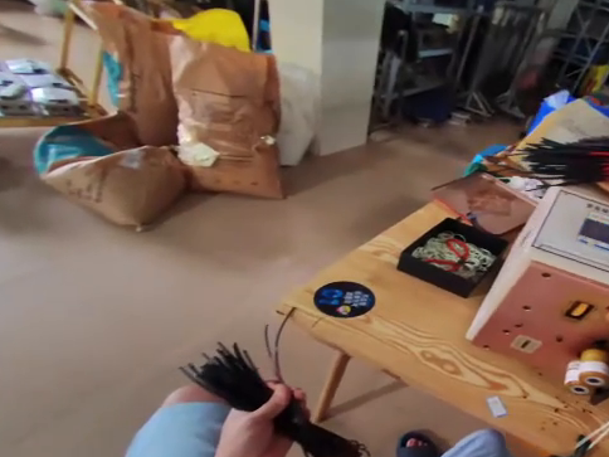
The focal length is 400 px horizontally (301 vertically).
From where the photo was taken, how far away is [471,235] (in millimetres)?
800

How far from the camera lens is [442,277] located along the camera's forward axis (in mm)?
694

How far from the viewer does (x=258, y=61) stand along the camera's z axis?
1915 millimetres

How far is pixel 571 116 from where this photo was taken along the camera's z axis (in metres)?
0.96

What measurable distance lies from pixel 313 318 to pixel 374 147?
2453 millimetres

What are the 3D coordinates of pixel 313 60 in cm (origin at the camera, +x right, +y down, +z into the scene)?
(7.4, -107.6, 219.2)

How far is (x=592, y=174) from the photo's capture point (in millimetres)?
435

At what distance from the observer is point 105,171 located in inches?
81.79

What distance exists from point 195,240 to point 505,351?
5.136 feet

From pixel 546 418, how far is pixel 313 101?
234.3 centimetres

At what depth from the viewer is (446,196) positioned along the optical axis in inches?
38.02

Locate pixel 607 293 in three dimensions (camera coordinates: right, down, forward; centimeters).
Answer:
(31.8, 9.0, 34.6)

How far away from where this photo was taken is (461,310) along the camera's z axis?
632 mm

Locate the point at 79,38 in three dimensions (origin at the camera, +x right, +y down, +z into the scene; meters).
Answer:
(-1.038, -1.258, 2.790)

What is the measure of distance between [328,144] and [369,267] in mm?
2103

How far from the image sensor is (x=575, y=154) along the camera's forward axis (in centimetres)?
46.6

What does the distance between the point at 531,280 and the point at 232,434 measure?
39.8cm
